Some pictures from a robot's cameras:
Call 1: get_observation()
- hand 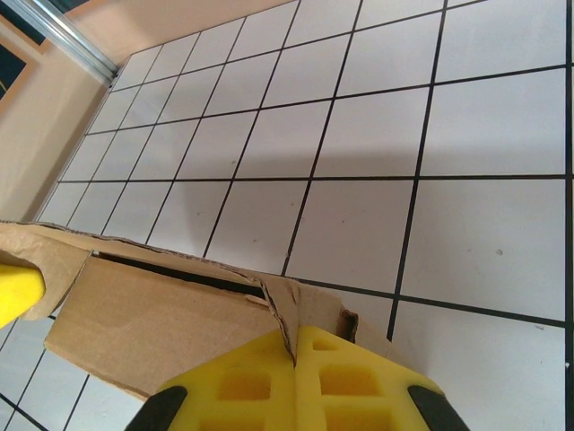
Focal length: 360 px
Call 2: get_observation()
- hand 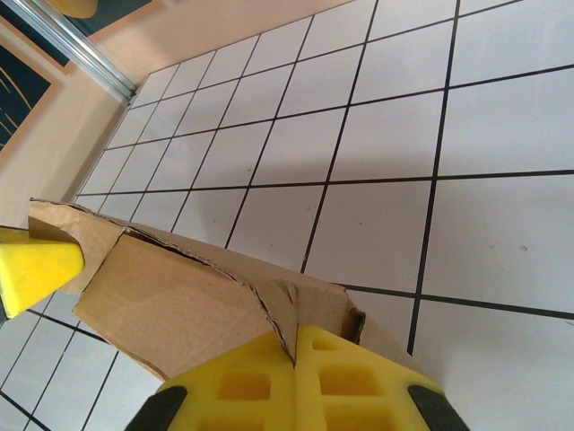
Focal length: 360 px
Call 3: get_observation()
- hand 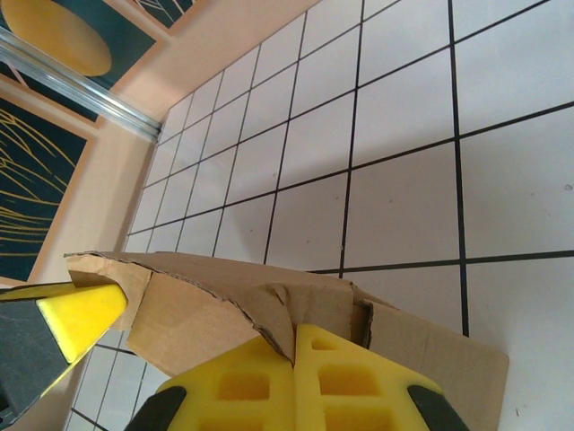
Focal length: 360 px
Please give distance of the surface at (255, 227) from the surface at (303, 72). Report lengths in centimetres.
21.6
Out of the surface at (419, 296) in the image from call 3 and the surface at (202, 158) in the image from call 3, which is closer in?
surface at (419, 296) in the image from call 3
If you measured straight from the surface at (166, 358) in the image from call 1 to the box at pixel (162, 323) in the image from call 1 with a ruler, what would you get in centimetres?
1.4
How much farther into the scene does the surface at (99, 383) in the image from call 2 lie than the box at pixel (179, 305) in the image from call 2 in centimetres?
22.0
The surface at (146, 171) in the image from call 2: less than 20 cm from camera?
no
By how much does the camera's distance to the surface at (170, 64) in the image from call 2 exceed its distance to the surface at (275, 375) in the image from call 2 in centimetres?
63.3
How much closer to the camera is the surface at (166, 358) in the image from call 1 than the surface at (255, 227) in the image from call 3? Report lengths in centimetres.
27.6
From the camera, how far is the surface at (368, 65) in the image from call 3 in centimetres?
38.0
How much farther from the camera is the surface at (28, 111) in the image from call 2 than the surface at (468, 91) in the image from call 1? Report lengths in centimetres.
35.0
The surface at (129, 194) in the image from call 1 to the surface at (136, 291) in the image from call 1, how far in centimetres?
36.9
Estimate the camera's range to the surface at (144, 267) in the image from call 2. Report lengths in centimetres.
17.1
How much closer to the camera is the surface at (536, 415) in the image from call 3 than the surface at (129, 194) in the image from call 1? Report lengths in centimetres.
30.4
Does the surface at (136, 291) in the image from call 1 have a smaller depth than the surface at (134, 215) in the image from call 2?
yes
